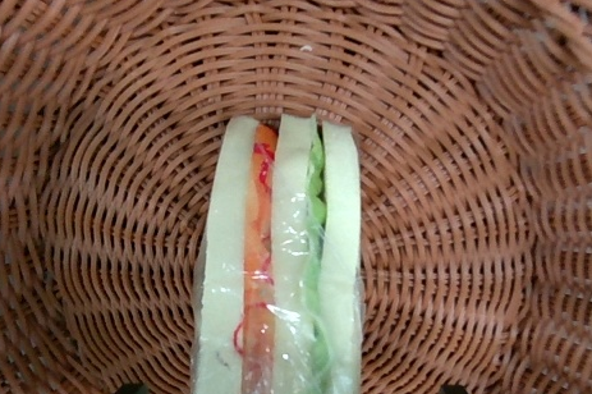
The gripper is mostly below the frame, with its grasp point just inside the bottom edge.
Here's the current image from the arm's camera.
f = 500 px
From the end effector's own viewpoint, up or down to point at the basket at <537, 175>?
up
What's the along-axis gap between the gripper tips and the basket at <537, 175> in cm?
3.8
Distance and direction, both horizontal and vertical, from the gripper's aim to the sandwich at <280, 344> in cm? Positive means right and up.
[-0.4, 2.3]
Is the basket at <537, 175> further left than the gripper is?
No.
